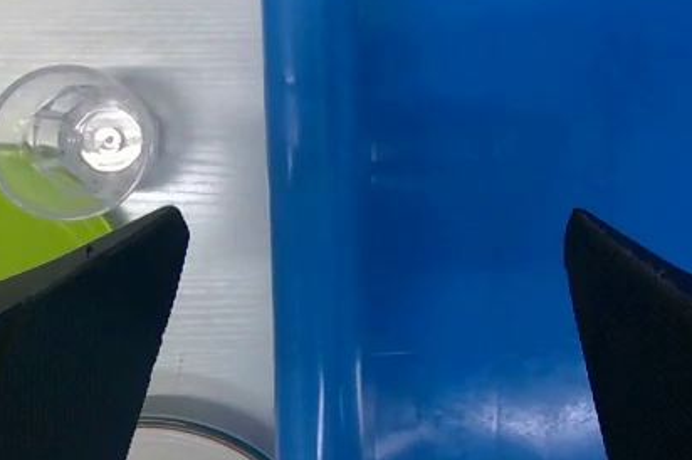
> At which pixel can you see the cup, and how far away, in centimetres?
column 73, row 141, 32.5 cm
